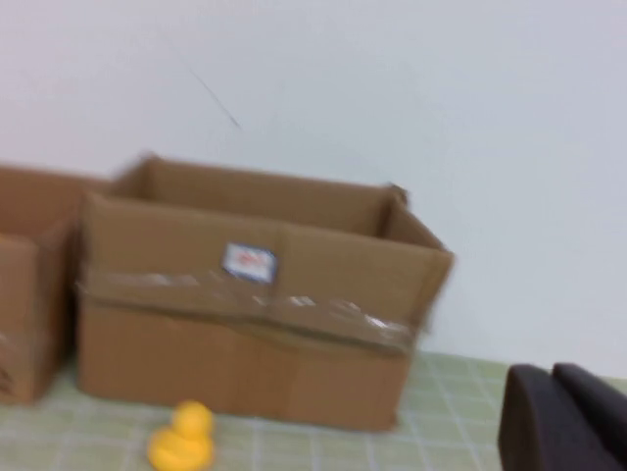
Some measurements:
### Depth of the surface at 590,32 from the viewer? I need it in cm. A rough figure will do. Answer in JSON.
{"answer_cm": 58}

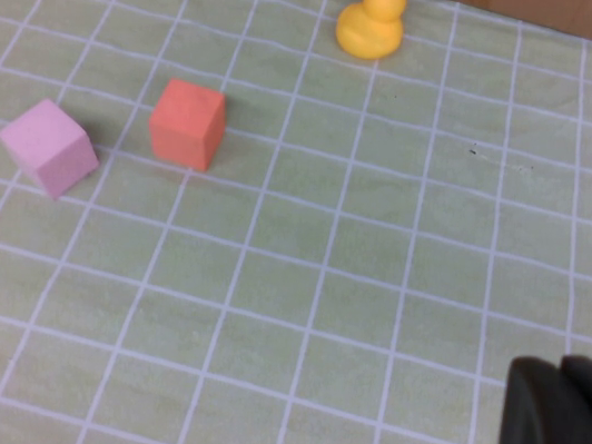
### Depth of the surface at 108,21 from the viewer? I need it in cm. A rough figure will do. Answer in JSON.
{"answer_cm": 47}

